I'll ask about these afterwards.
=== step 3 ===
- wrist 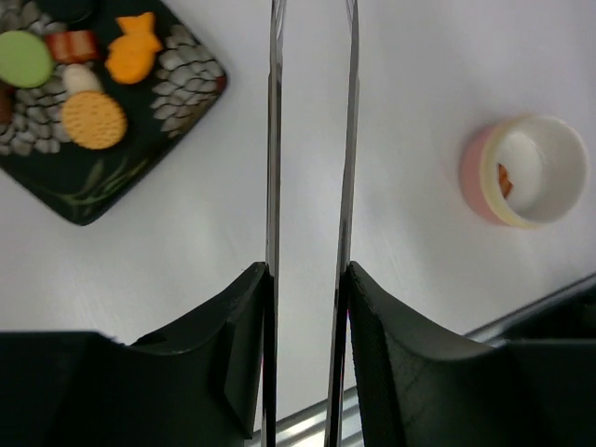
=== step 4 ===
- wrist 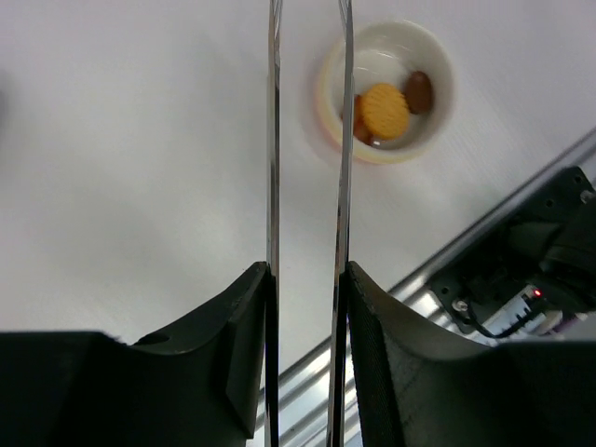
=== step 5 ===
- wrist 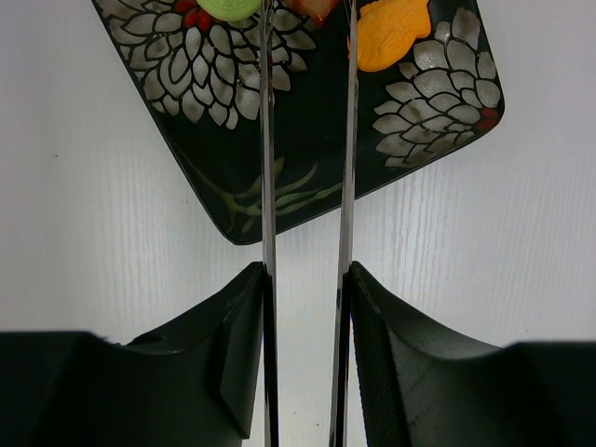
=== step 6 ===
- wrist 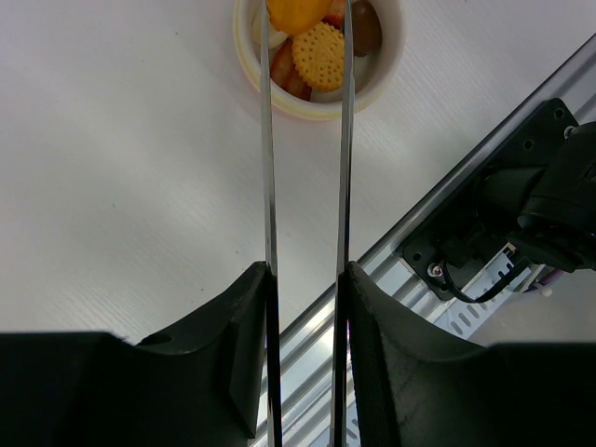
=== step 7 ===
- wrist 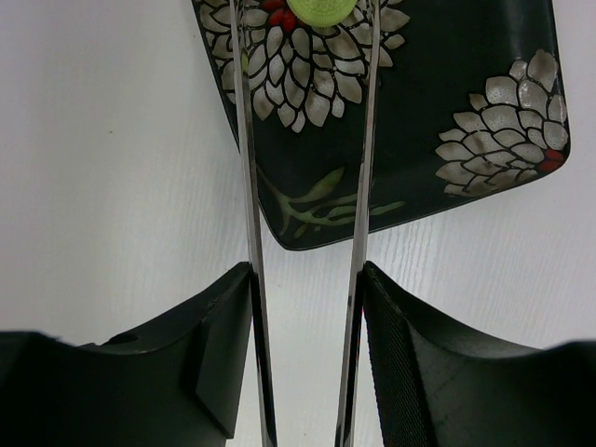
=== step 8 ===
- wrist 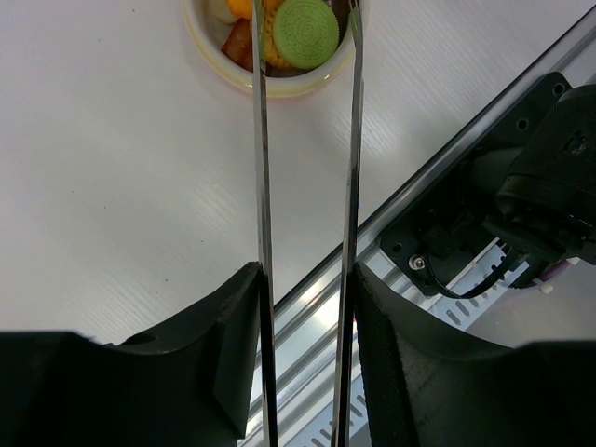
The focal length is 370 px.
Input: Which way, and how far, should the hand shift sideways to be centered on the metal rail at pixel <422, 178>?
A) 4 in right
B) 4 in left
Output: A)
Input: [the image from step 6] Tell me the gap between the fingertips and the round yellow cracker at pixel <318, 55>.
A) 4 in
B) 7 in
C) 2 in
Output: B)
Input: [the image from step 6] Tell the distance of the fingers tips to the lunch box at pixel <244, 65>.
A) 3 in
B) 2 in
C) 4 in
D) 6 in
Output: D)
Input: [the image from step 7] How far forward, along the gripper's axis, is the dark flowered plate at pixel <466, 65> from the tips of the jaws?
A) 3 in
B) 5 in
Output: B)
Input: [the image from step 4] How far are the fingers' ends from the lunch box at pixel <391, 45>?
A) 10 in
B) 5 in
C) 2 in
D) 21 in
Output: A)
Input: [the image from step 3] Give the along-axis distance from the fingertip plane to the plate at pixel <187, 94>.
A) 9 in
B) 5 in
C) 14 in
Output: A)
